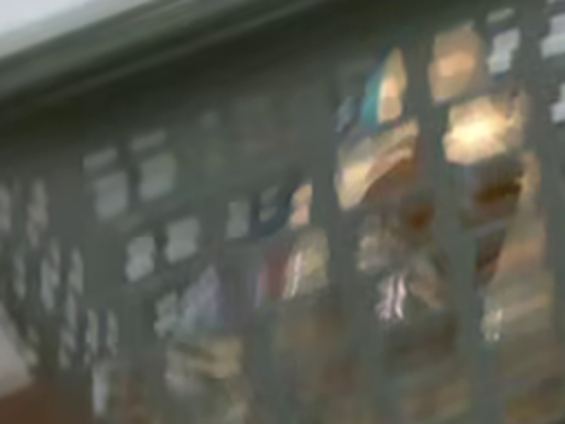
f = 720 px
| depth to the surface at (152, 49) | 19 centimetres |
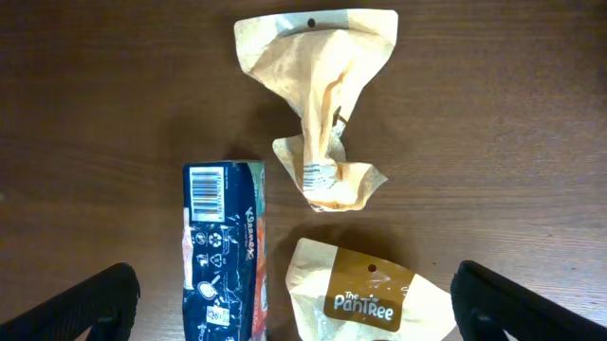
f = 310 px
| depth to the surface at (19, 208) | 38 centimetres |
